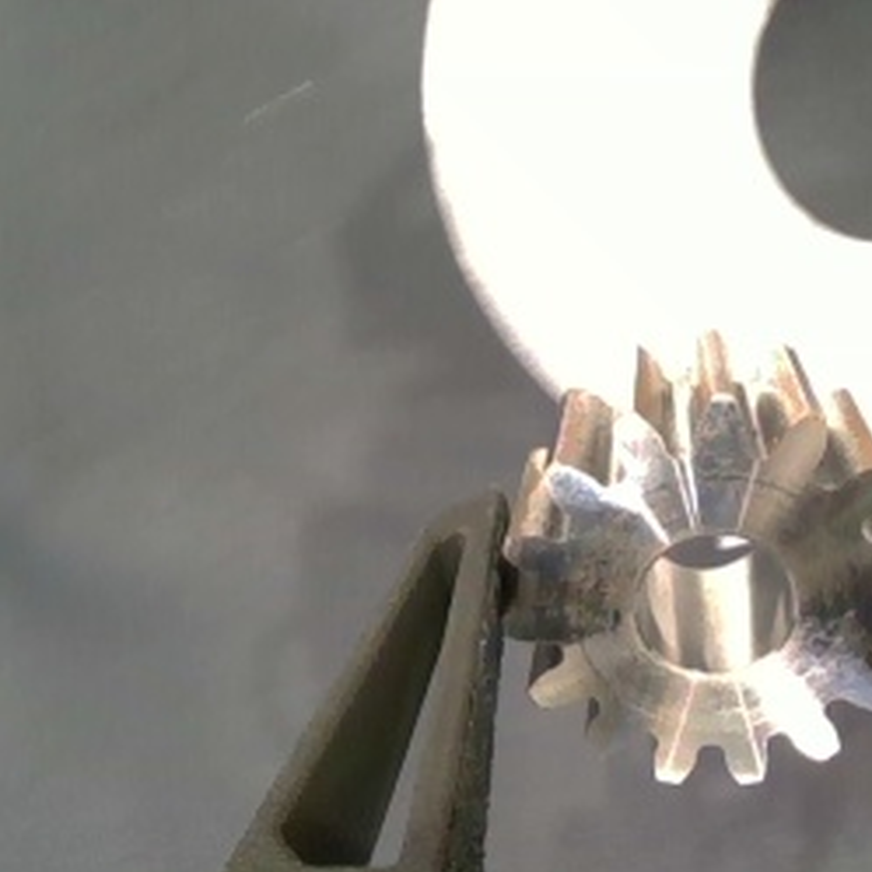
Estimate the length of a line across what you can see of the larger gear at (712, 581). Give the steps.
True span ≈ 4.2 cm
Opposite edges: (671, 778), (756, 373)
Apparent span = √((756 − 671)² + (778 − 373)²) = 414 px
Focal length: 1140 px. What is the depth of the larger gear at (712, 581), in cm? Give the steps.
Depth = focal length × true span ÷ apparent span = 1140 × 4.2 ÷ 414 = 11.6 cm
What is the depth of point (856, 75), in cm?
20.0
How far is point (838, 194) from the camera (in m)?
0.206
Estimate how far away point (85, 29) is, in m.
0.186
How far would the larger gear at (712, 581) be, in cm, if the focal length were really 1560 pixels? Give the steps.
Depth = focal length × true span ÷ apparent span = 1560 × 4.2 ÷ 414 = 15.8 cm
